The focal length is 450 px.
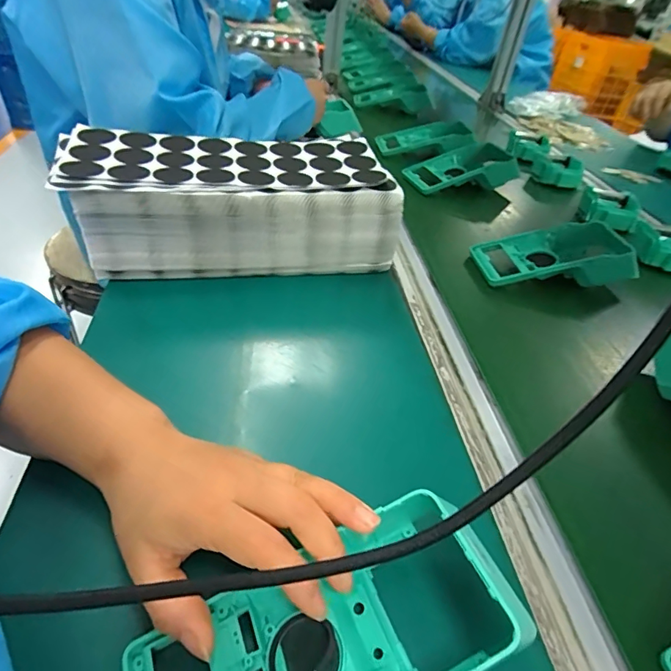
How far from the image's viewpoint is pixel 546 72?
1.706 m

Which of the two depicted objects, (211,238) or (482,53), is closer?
(211,238)

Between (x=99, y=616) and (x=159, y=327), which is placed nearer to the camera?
(x=99, y=616)

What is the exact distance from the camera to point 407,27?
2021mm

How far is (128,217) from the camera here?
1.301ft

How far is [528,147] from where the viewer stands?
0.860m

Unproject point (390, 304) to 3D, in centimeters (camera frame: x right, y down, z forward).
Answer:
(5.7, -3.3, 46.9)

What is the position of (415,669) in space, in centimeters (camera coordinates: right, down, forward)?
(4.0, 16.8, 22.5)

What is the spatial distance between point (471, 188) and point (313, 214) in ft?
1.387

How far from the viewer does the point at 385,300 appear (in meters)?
0.472

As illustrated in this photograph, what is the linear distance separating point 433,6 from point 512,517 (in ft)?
8.171

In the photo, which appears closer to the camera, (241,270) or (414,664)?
(414,664)

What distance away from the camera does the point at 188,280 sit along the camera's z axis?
458 mm

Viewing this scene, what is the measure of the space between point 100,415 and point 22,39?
0.578m

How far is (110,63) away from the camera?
55.0cm

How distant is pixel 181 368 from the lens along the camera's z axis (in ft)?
1.466

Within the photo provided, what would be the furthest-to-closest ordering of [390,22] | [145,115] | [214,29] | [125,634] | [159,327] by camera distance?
[390,22], [214,29], [145,115], [159,327], [125,634]

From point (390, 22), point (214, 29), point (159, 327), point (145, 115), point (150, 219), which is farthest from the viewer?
point (390, 22)

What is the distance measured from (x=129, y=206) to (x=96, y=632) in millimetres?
315

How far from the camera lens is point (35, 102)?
63.4cm

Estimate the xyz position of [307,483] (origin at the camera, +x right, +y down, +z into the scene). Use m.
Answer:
(-0.015, 0.078, 0.235)

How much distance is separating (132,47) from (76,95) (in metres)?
0.119

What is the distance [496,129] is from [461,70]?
65.0cm
